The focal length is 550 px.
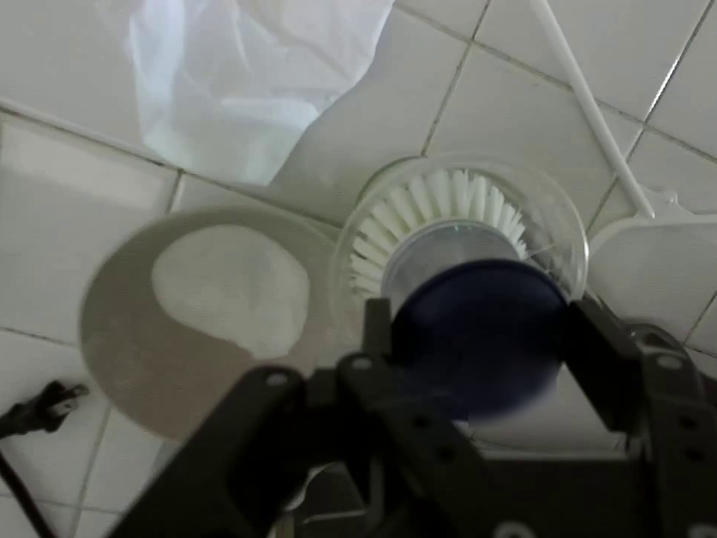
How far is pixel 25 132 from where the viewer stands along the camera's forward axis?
260 millimetres

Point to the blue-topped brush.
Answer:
(470, 300)

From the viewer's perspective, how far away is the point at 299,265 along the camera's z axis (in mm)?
283

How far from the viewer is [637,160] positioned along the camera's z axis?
11.90 inches

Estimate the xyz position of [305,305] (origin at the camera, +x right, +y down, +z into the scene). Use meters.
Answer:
(-0.028, 0.019, 0.291)

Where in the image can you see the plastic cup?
(550, 217)

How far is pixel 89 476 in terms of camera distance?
1.101 feet

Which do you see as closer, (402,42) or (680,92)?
(402,42)

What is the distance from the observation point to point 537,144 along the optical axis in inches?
11.49

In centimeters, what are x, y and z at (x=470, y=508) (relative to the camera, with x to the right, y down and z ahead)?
(1.5, 3.2, 7.4)

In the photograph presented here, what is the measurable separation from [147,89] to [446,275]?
0.442 ft

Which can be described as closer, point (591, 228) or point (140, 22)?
point (140, 22)

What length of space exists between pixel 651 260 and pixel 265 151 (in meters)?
0.239

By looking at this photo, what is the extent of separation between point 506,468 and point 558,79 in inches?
9.69

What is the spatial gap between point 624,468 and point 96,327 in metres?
0.219

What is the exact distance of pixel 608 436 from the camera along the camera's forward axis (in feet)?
1.246

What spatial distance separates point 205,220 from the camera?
0.825ft

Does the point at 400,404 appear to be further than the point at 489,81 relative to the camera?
No

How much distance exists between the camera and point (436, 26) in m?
0.264
